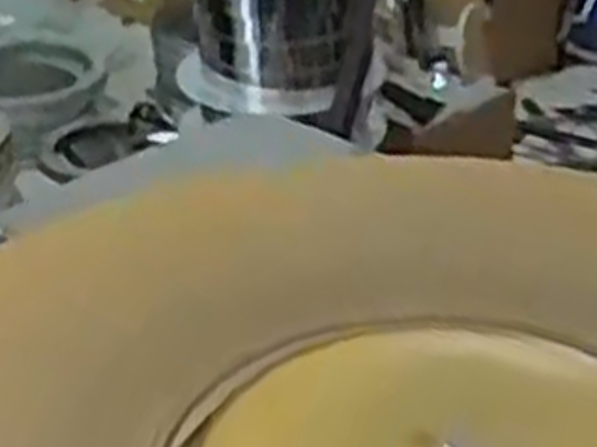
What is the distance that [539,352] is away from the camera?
83.3cm

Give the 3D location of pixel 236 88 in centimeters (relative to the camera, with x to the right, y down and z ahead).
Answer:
(-8.7, -19.0, 182.9)

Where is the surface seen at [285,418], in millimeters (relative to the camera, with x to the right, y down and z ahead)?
(-8, 114, 768)

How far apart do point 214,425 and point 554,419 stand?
0.661 feet

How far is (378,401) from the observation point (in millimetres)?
789

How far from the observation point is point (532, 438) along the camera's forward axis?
2.493ft

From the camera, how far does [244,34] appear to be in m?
1.775

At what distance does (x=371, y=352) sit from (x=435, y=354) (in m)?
0.039

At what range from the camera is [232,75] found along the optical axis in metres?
1.825

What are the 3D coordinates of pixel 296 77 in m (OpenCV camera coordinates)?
(-0.003, -0.200, 1.779)

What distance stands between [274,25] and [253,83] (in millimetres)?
95

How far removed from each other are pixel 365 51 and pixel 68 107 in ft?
4.249

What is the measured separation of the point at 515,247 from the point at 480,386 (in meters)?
0.294

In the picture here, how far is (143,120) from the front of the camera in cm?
246.1

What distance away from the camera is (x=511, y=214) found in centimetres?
108.0

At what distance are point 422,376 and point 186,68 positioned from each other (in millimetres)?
1154

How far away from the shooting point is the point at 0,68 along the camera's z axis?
2765 millimetres

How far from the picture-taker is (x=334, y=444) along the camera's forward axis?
0.763 metres
